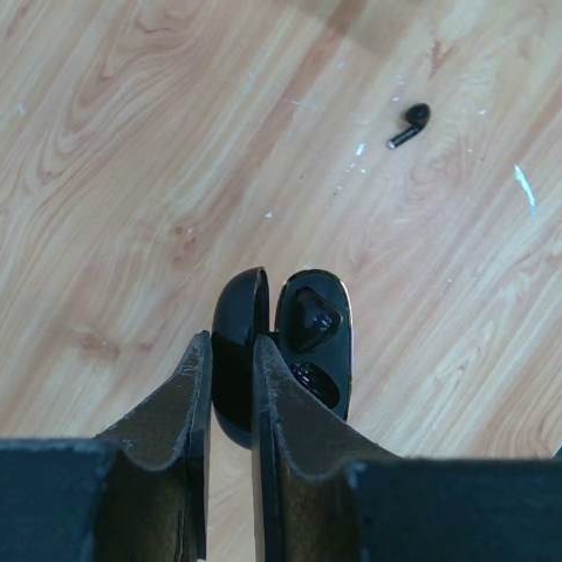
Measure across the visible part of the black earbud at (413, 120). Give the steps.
Actual size ≈ 3.5 cm
Edges: (388, 145), (428, 106)
Size in pixels = √((428 − 388)² + (145 − 106)²) = 56 px
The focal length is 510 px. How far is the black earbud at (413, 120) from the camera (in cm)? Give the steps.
Depth = focal length × actual size / size in pixels = 510 × 3.5 / 56 = 31.9 cm
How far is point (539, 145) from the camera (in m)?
0.314
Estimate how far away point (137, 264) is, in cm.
32.8
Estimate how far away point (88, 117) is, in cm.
32.6
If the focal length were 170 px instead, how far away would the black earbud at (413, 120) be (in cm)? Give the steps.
Depth = focal length × actual size / size in pixels = 170 × 3.5 / 56 = 10.6 cm
